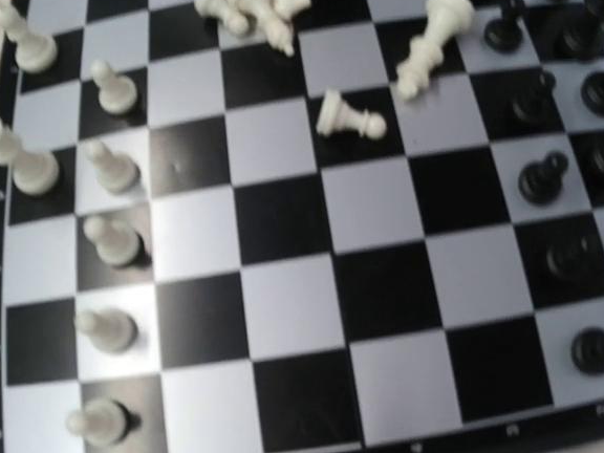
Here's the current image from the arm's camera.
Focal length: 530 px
- Tell me how far into the scene the spot at pixel [187, 174] sits, measured from the camera.
- 19.9 centimetres
- From where this photo was taken, how far away is the spot at pixel [88, 385]?
- 17.6 centimetres
- The spot at pixel [351, 57] is how far from the camera?
- 20.9 centimetres
- The spot at pixel [339, 134] and the spot at pixel [469, 380]: which one is nearer to the camera?
- The spot at pixel [469, 380]
- How far back from the lens is the spot at pixel [110, 260]?
- 18.5 centimetres
- How far does the spot at pixel [239, 127] lie from the point of view of this shot?
- 20.3 centimetres
- what's the real distance the spot at pixel [88, 385] to the spot at pixel [339, 134]
- 12.8 centimetres
